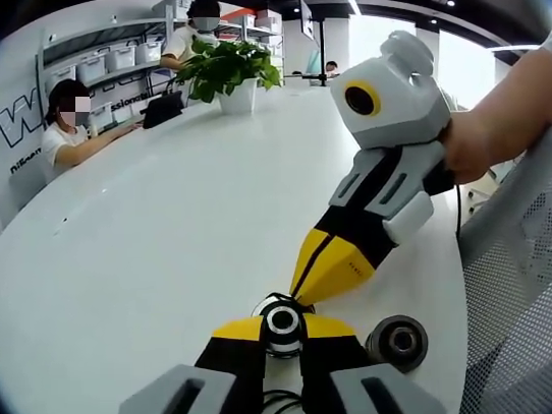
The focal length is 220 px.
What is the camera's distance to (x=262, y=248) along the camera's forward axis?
19.6cm

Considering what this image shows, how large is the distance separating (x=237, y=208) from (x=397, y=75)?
0.688 ft

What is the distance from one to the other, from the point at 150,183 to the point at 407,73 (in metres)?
0.391

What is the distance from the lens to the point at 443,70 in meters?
2.738

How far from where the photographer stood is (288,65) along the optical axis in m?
3.847

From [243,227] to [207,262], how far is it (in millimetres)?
56

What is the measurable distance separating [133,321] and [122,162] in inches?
19.79

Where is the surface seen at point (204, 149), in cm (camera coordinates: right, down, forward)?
(-15.7, -12.7, 44.3)

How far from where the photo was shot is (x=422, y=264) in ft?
0.525

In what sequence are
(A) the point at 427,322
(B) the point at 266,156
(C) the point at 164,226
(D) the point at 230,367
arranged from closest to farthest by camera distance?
(D) the point at 230,367
(A) the point at 427,322
(C) the point at 164,226
(B) the point at 266,156

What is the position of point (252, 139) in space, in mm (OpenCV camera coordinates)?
(-53, -146, 454)

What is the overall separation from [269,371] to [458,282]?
179 mm

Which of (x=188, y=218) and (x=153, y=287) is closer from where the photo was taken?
(x=153, y=287)

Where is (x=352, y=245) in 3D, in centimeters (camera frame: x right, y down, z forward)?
(4.0, 2.0, 10.6)

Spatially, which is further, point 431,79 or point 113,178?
point 113,178

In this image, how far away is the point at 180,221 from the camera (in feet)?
0.793

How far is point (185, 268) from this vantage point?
0.184 metres

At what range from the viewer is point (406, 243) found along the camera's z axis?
0.602 ft

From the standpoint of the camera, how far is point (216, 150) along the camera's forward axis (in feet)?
1.396

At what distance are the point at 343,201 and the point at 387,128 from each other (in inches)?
2.41

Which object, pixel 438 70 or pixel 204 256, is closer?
pixel 204 256

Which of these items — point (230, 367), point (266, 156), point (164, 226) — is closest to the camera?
point (230, 367)

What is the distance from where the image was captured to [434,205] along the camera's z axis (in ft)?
0.749
